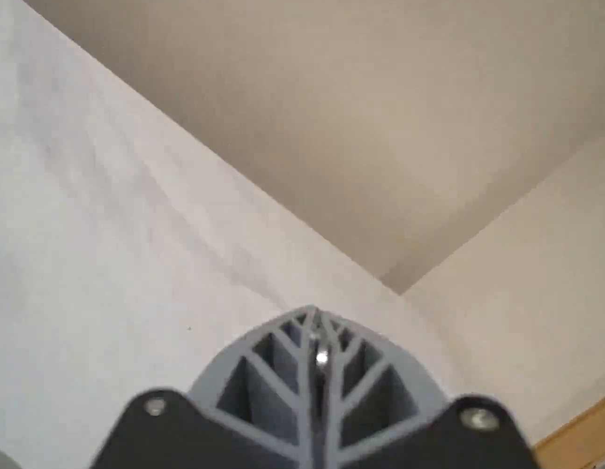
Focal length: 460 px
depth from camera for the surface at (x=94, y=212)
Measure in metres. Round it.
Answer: 0.48 metres
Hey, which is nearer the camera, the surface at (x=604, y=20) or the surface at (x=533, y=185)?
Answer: The surface at (x=604, y=20)
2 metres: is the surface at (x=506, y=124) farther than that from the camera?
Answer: No
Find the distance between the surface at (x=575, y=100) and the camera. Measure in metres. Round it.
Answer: 1.13 metres
